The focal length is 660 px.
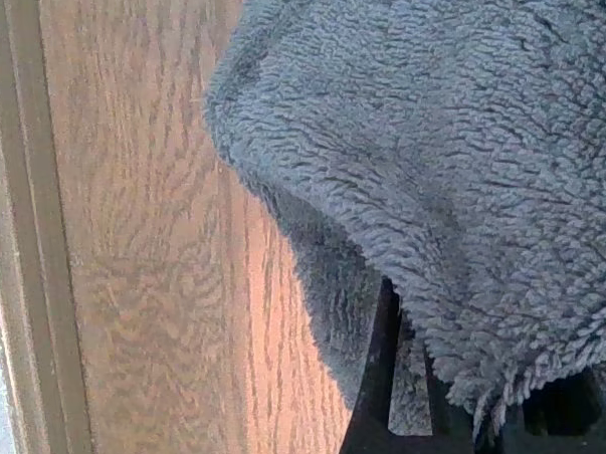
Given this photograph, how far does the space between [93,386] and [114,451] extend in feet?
0.216

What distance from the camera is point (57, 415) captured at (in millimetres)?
517

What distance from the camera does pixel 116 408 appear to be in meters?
0.560

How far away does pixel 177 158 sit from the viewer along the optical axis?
48.1cm

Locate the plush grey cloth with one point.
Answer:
[555,129]

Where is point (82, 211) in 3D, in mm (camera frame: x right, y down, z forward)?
(-156, -10, 504)

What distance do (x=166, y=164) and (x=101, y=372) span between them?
18.6 cm

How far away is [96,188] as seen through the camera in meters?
0.496

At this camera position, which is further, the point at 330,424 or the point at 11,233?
the point at 330,424

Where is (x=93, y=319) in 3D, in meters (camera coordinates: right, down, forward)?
(-0.159, 0.074, 0.534)

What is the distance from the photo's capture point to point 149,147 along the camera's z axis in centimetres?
48.0

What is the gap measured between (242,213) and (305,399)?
0.164 metres

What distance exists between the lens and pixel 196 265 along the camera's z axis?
1.664 ft

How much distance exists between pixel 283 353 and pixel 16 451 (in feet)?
0.661

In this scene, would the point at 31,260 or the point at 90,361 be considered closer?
the point at 31,260

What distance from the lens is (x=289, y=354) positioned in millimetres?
522

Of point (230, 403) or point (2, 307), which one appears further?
point (230, 403)

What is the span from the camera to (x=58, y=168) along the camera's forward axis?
1.621ft
